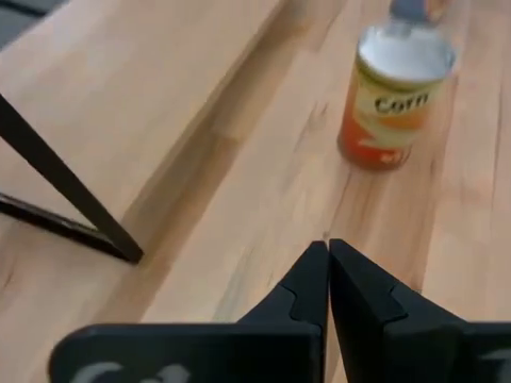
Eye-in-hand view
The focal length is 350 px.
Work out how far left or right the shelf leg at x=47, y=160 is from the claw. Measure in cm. Left 12.1 cm.
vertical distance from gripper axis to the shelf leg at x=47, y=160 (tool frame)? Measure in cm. Up 1.8 cm.
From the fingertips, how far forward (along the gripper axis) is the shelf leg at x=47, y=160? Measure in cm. 5.2 cm.
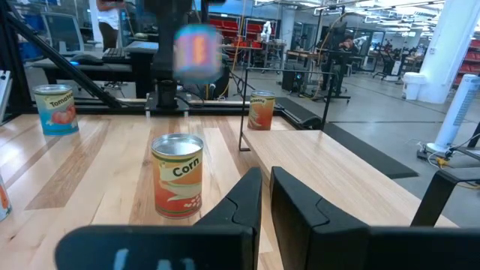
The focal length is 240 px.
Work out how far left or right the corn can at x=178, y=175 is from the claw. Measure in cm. Left 9.2 cm.
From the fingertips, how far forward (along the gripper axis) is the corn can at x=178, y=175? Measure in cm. 17.1 cm.
